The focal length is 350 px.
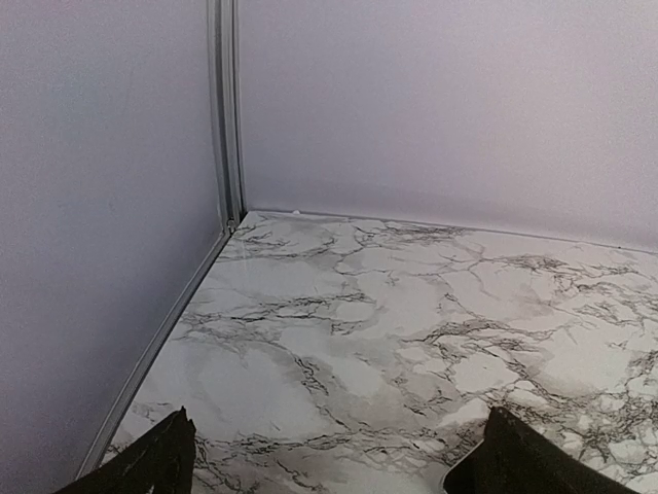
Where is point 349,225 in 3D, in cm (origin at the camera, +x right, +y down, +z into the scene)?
(1.8, -3.6, 44.5)

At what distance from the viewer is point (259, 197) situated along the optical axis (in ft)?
1.659

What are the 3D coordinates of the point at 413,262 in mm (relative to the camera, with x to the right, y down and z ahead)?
(87, 10, 381)

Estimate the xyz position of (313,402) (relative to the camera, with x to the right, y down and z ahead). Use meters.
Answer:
(-0.016, 0.104, 0.229)

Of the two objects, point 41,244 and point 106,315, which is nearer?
point 41,244

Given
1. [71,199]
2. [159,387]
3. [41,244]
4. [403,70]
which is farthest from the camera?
[403,70]

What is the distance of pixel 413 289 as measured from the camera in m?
0.340

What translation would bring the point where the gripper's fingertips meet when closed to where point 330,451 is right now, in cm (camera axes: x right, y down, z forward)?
(-0.4, 7.3, 10.5)

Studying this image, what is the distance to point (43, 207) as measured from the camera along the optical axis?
17.4 centimetres

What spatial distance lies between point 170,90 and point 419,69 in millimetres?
297

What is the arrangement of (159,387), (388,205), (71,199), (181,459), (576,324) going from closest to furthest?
(181,459), (71,199), (159,387), (576,324), (388,205)

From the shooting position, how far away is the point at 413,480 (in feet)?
0.593

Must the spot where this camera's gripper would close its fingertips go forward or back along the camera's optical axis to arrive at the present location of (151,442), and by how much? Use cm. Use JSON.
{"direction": "back", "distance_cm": 2.1}

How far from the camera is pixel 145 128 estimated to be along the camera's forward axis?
28.4cm

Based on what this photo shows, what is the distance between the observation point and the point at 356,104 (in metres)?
0.420

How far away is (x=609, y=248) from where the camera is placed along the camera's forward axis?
1.408ft

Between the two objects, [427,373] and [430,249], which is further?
[430,249]

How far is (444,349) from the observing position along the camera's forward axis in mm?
274

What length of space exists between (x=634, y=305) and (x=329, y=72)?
48.7cm

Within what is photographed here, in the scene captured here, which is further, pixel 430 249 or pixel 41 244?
pixel 430 249

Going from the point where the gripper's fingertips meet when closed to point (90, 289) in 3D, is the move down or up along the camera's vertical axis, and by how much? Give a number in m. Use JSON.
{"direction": "up", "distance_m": 0.025}

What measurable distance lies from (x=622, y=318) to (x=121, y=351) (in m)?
0.525

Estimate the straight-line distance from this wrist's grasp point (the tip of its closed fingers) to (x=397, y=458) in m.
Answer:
0.133

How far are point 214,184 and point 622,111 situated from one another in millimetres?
611

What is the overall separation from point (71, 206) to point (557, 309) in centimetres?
45.4

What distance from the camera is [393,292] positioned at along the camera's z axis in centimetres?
33.5

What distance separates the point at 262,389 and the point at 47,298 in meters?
0.169
